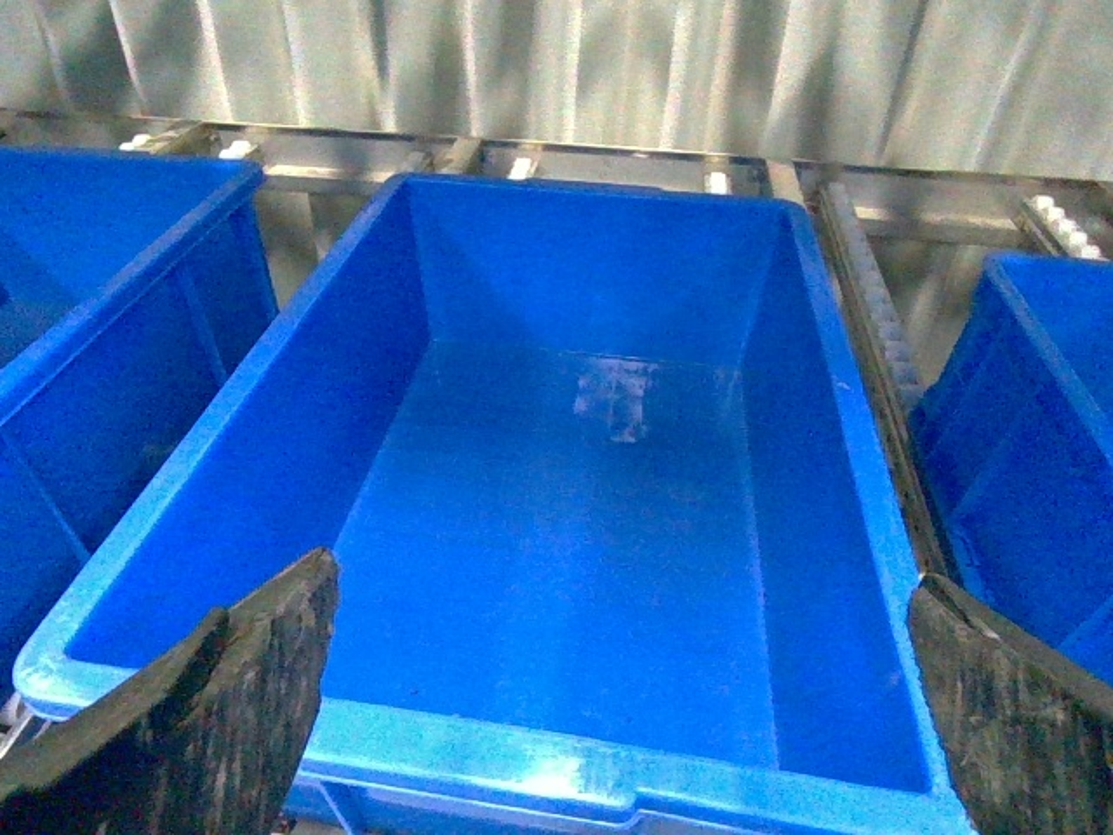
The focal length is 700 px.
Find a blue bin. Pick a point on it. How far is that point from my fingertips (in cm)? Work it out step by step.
Where the fingertips would meet: at (616, 571), depth ≈ 10.2 cm
Blue bin: at (174, 574), depth ≈ 31.9 cm
Ahead = object depth - fingertip depth = 31.9 - 10.2 = 21.7 cm
Right of the fingertips ≈ -18.6 cm
Down from the fingertips ≈ 4.8 cm
Straight-line distance = √(ahead² + right² + down²) = √(21.7² + (-18.6)² + 4.8²) = 29.0 cm
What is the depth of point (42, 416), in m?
0.39
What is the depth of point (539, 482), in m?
0.57
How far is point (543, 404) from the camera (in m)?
0.64
